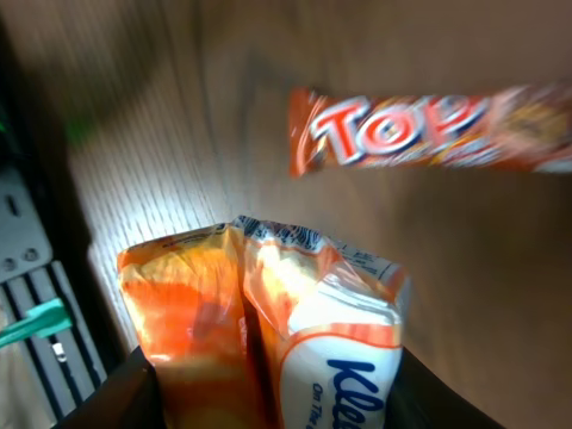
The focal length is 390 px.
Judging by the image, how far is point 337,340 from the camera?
0.066 metres

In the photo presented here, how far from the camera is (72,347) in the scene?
0.256 metres

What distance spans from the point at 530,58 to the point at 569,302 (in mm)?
138

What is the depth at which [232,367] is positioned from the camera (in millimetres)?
75

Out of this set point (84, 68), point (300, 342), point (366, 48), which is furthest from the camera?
point (84, 68)

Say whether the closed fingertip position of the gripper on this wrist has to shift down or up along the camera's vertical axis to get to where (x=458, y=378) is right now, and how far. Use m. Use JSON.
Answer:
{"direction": "down", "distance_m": 0.067}

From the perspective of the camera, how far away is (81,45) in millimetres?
248

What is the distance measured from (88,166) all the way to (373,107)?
0.192 m

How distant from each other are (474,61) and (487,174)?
0.063 m

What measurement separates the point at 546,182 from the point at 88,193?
285mm

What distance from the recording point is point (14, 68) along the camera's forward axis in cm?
25.6

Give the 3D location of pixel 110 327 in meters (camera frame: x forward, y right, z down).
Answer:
(0.272, -0.128, 0.082)

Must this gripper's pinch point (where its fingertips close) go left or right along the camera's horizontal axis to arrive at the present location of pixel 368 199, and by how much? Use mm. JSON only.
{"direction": "right", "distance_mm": 57}

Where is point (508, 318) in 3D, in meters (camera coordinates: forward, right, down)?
(0.237, 0.131, 0.062)

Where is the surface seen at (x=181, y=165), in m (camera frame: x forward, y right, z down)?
(0.250, -0.069, -0.033)

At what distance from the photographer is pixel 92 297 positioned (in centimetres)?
26.9

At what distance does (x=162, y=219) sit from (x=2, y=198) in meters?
0.105

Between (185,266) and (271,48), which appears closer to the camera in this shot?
(185,266)

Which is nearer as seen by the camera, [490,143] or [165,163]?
[490,143]

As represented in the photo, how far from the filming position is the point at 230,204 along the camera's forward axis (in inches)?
9.82

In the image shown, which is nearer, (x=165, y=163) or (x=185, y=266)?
(x=185, y=266)

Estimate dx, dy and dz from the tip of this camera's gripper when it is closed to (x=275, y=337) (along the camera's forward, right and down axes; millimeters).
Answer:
(-22, 5, -11)

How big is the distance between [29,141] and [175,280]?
253 mm

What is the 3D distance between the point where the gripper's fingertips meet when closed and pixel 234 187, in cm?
16.4

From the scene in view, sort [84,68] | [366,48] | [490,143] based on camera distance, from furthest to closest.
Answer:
[84,68], [366,48], [490,143]

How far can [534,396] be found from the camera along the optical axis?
24.1 centimetres

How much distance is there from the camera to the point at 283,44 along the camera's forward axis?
0.232 m
